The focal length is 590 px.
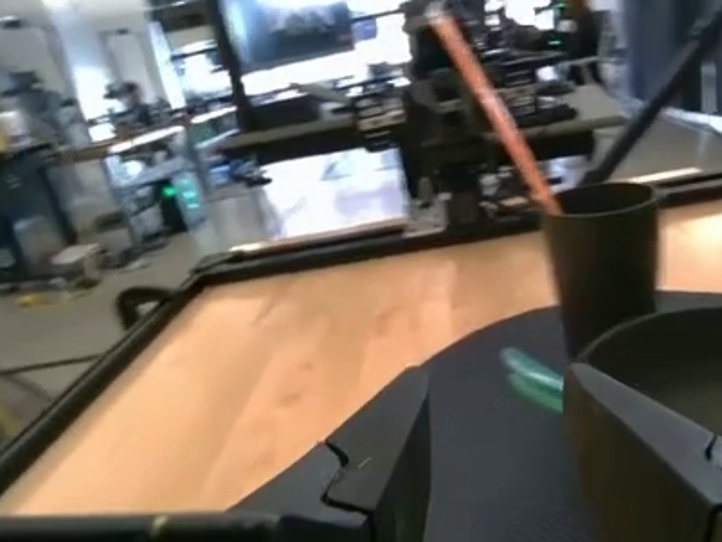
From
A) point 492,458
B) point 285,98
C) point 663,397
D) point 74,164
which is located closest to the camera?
point 663,397

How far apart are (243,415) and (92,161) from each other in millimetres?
5052

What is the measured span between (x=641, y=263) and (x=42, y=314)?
438.2 cm

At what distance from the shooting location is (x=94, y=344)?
10.887 ft

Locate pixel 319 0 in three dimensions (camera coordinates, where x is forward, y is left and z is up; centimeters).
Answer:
(143.1, 9.4, 64.7)

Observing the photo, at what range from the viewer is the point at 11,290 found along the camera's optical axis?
4751mm

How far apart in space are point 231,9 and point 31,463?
0.912 metres

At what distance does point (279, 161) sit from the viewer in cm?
124.2

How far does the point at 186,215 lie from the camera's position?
5.323 metres

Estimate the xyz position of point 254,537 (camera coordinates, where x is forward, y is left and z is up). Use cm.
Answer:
(3.6, 0.6, -1.6)

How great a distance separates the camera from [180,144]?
535.7 cm

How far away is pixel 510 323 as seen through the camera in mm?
506

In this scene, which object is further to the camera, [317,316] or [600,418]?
[317,316]

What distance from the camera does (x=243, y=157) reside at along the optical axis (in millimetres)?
1258

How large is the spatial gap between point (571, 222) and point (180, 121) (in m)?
5.430

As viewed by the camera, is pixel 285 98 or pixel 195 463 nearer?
pixel 195 463

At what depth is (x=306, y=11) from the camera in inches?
54.12

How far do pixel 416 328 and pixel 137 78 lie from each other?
210.66 inches

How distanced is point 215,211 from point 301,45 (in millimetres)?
4387

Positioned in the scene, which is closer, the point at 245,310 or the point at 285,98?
the point at 245,310

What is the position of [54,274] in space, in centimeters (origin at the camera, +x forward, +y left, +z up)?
(456.3, 220.6, -3.0)

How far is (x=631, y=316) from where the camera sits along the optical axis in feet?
1.134

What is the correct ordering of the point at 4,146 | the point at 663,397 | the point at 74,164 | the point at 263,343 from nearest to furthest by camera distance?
1. the point at 663,397
2. the point at 263,343
3. the point at 4,146
4. the point at 74,164
